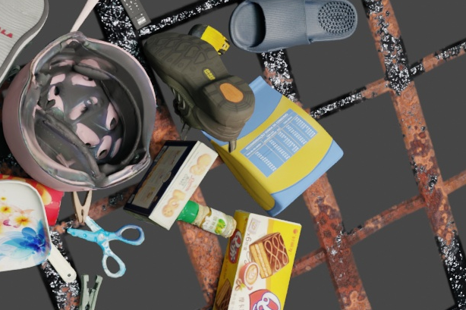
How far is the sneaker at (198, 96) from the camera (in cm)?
114.0
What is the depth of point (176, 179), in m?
1.101
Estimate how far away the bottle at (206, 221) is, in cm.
120.6
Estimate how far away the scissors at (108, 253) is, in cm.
116.4
